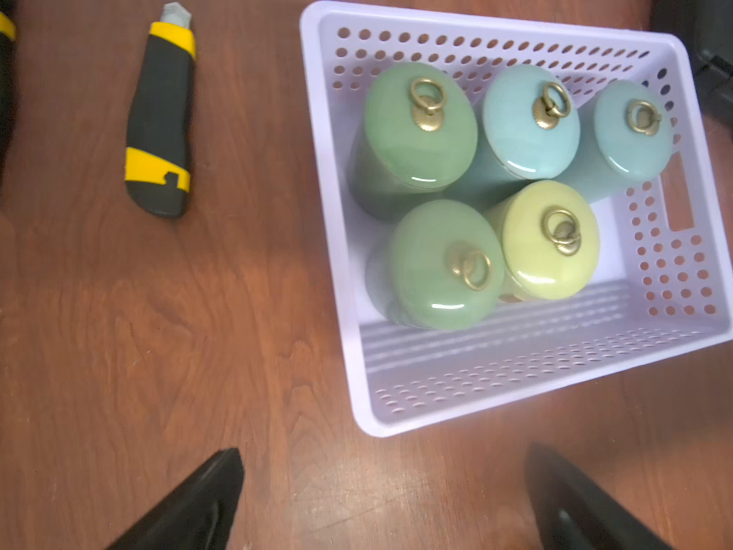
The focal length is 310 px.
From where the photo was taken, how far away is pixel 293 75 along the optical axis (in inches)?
10.91

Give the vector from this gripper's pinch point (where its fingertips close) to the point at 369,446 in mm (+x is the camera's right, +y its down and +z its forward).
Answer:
(-3, 82, 161)

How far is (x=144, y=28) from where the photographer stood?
0.849 feet

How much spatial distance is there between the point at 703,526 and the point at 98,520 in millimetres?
570

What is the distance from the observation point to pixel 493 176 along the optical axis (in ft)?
0.752

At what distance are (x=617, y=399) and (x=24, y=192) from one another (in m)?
0.538

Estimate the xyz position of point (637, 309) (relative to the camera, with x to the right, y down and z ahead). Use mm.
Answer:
(292, 35, 310)

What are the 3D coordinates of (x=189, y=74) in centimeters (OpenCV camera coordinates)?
(-13.6, -14.6, 25.2)

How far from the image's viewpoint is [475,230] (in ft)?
0.634

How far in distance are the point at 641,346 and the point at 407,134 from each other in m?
0.246

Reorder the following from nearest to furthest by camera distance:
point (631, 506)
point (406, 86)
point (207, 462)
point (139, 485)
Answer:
point (207, 462) < point (406, 86) < point (139, 485) < point (631, 506)

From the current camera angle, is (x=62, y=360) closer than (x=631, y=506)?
Yes

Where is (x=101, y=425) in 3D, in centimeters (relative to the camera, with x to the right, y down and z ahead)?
(-18.2, 9.8, 22.5)

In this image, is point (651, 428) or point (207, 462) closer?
point (207, 462)

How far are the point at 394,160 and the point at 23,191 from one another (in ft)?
0.849

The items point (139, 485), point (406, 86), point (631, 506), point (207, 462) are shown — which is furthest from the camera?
point (631, 506)

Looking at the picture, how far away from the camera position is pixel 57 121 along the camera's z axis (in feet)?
0.790

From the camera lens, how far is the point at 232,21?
0.893 ft

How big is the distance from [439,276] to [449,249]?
17mm

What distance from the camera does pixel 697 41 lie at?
303mm

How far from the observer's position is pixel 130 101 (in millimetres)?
251

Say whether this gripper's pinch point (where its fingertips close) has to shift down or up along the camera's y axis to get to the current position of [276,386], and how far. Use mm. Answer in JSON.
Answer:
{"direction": "down", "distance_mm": 31}

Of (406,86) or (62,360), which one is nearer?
(406,86)

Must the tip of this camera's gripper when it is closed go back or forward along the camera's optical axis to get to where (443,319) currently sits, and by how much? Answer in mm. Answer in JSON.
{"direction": "forward", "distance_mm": 92}

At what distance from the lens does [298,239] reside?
0.263 m

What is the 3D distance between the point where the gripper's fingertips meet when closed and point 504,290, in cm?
16.2

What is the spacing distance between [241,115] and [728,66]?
0.502 metres
